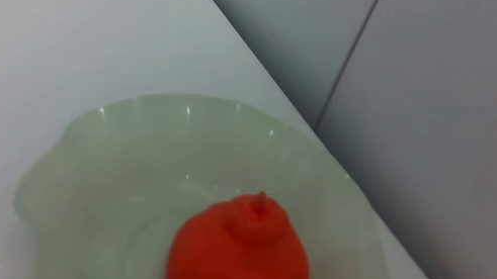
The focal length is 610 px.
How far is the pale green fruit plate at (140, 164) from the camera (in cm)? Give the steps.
Actual span ≈ 21.5 cm
Opposite edges: (30, 225), (376, 225)
Span in pixels = 376 - 30 = 346 px
Distance from the camera = focal length * actual span / span in pixels = 610 * 21.5 / 346 = 37.9 cm
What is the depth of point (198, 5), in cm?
63.5
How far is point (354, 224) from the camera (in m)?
0.406
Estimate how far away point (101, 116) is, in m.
0.399
